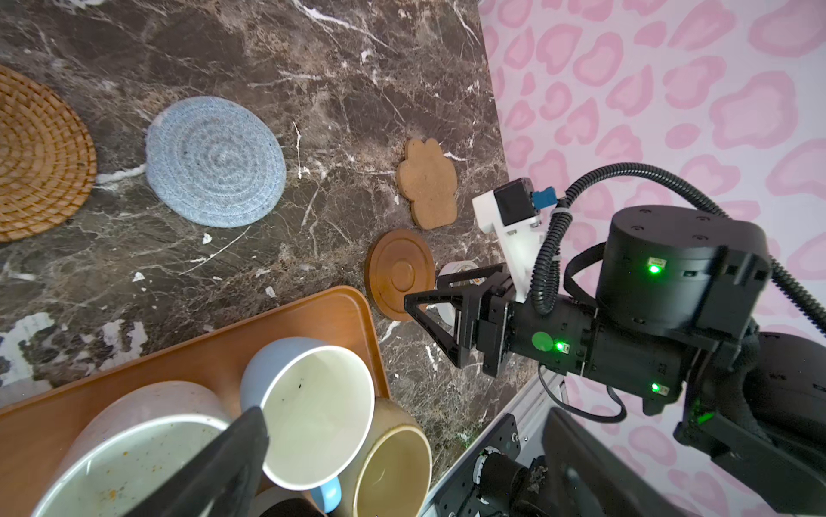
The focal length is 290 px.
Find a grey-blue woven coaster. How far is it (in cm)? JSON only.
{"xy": [216, 169], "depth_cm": 25.1}
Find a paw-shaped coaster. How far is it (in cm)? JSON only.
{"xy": [426, 175], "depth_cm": 41.1}
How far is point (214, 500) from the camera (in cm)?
7.0
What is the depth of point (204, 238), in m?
0.247
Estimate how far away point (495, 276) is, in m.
0.260
